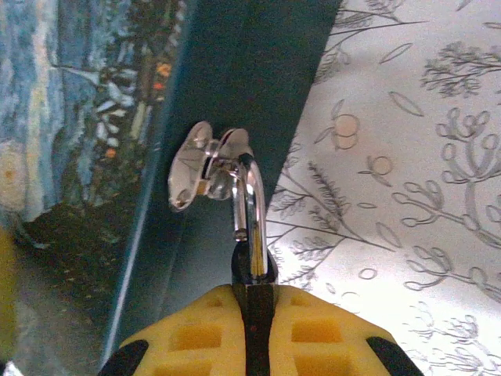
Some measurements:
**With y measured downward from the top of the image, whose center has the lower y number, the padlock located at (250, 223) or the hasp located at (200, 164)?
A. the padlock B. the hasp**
B. the hasp

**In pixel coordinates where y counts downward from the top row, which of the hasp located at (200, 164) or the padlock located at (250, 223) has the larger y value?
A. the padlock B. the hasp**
A. the padlock

